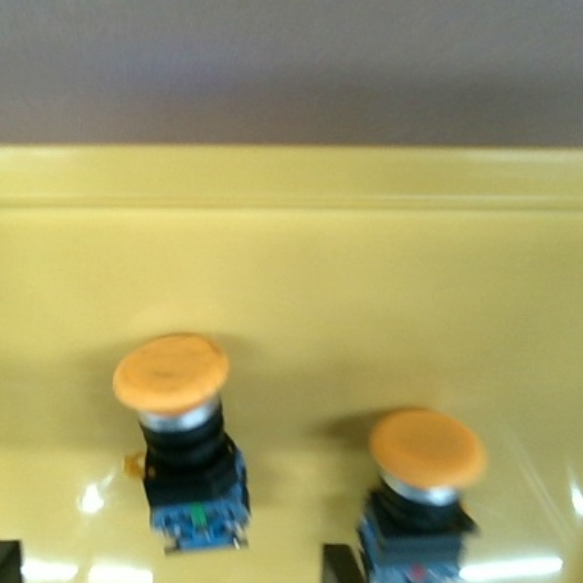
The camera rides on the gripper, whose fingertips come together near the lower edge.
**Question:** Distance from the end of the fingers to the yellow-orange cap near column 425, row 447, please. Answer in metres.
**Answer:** 0.102 metres.

